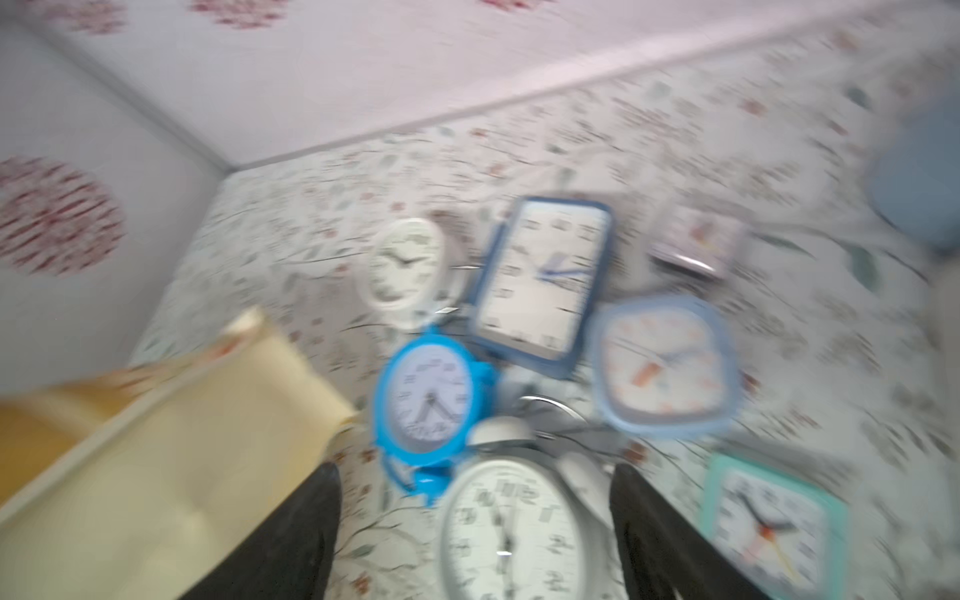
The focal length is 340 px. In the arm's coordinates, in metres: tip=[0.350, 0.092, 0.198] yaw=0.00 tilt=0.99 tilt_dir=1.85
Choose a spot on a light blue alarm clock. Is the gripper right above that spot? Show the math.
Light blue alarm clock: at (435, 386)
Going straight down, the gripper lands at: (567, 482)
Error right in the image ≈ -0.114 m
Error up in the image ≈ 0.071 m
Image right, in the arm's axes = (cos(yaw), sin(yaw)) = (cos(0.00), sin(0.00)) = (1.000, 0.000)
Image up, in the arm's axes = (-sin(yaw), cos(yaw)) = (0.000, 1.000)
Move = error right × image right + error up × image up = -0.114 × (1.000, 0.000) + 0.071 × (0.000, 1.000) = (-0.114, 0.071) m
Target = tip + move = (0.350, 0.092) + (-0.114, 0.071) = (0.236, 0.163) m
Length of the move = √((-0.114)² + 0.071²) = 0.134 m
Lined up (within 0.02 m)? 0.134 ≥ 0.02, so no
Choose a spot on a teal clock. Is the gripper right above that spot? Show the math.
Teal clock: at (771, 521)
Going straight down, the gripper lands at: (567, 482)
Error right in the image ≈ 0.114 m
Error up in the image ≈ -0.019 m
Image right, in the arm's axes = (cos(yaw), sin(yaw)) = (cos(0.00), sin(0.00)) = (1.000, 0.000)
Image up, in the arm's axes = (-sin(yaw), cos(yaw)) = (0.000, 1.000)
Move = error right × image right + error up × image up = 0.114 × (1.000, 0.000) + (-0.019) × (0.000, 1.000) = (0.114, -0.019) m
Target = tip + move = (0.350, 0.092) + (0.114, -0.019) = (0.464, 0.073) m
Length of the move = √(0.114² + (-0.019)²) = 0.116 m
Lined up (within 0.02 m)? 0.116 ≥ 0.02, so no
